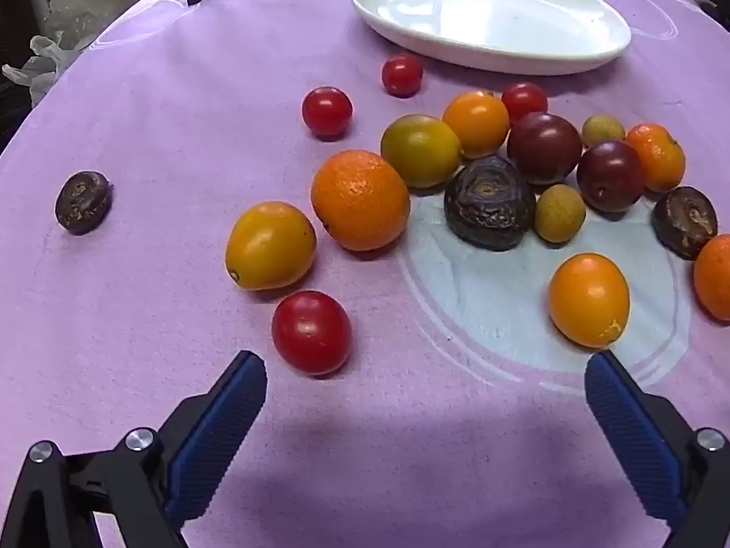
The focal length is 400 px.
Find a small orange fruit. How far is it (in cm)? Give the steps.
Location: (359, 196)
Edges: (323, 163), (397, 236)
Size in the image = √((397 - 323)² + (236 - 163)²) = 104 px
True size ≈ 4.5 cm
Depth = focal length × true size / size in the image = 400 × 4.5 / 104 = 17.3 cm
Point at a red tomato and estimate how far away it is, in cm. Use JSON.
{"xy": [308, 327], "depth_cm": 13.8}
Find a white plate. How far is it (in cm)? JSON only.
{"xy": [483, 16], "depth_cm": 33.8}
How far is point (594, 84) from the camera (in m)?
0.288
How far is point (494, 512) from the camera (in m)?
0.123
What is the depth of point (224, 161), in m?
0.220
